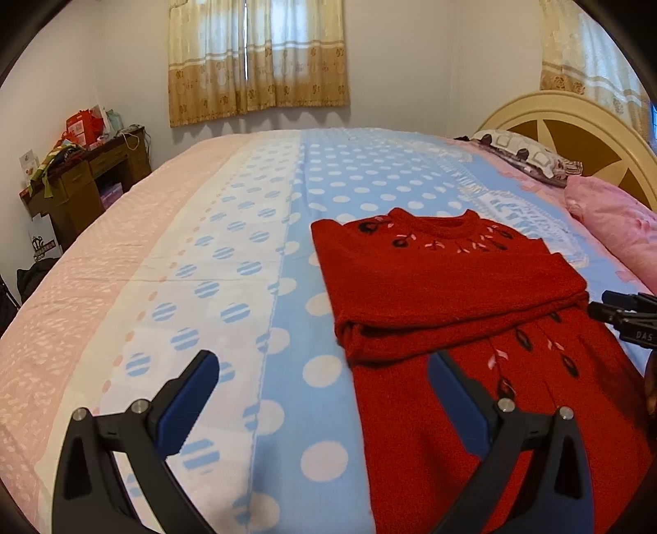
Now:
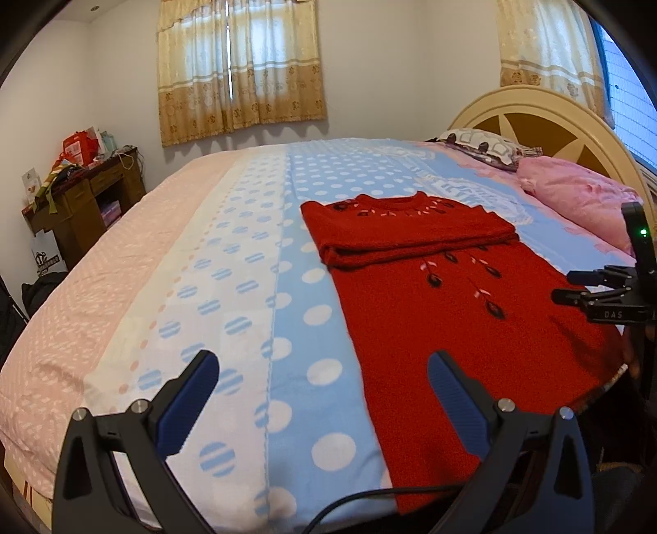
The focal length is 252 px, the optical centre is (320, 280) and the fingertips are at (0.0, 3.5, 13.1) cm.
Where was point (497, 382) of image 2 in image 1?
out of view
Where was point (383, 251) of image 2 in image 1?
[434, 329]
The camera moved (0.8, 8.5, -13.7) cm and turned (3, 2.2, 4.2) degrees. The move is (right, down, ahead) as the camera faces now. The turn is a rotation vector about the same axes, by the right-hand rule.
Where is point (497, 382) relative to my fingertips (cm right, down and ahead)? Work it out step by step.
Same point in image 1: out of view, so can't triangulate
Depth ≈ 16.5 cm
Right of the camera ≈ 15.3 cm
Down from the camera ≈ 8.8 cm
Offset = (right, down, depth) - fingertips = (15.3, 8.8, 16.5) - (0.0, 3.5, 13.1) = (15.3, 5.3, 3.4) cm
Would the fingertips close on that exact spot? no
